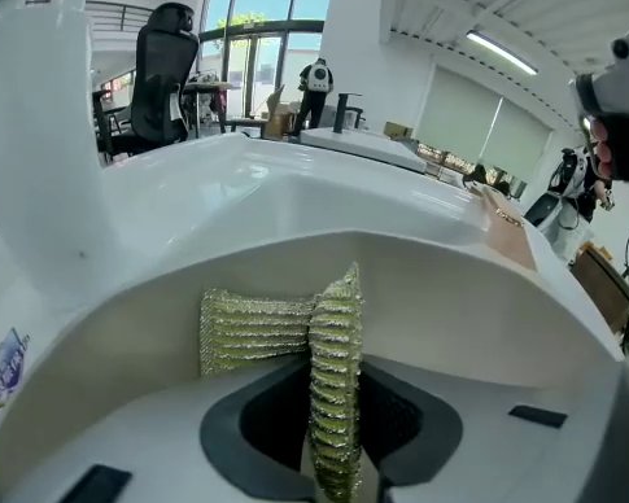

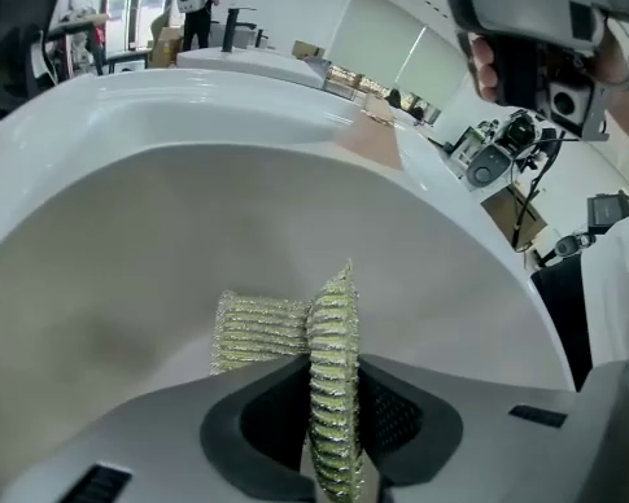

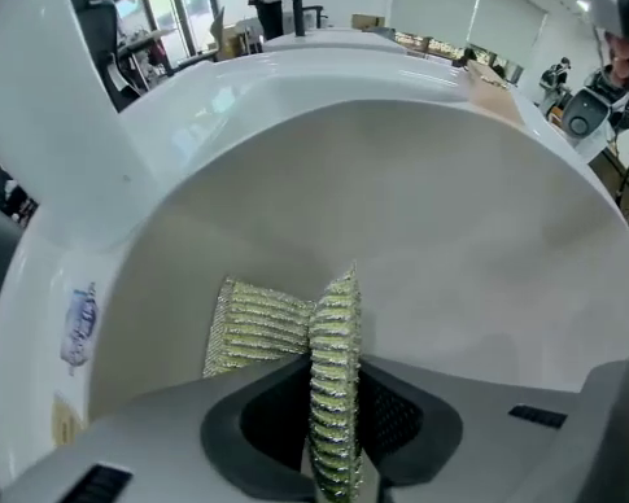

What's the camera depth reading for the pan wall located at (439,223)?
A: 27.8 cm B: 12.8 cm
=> B
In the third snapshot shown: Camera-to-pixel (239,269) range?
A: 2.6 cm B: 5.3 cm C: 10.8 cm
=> C
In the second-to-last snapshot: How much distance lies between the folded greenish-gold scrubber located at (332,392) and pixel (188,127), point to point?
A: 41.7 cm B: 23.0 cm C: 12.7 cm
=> B
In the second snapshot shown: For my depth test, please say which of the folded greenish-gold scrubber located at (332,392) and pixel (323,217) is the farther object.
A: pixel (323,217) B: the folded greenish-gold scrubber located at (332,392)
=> A
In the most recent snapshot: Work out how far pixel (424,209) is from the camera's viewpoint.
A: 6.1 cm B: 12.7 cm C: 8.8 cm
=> B
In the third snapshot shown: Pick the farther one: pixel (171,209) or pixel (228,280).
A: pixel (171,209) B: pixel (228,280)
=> B
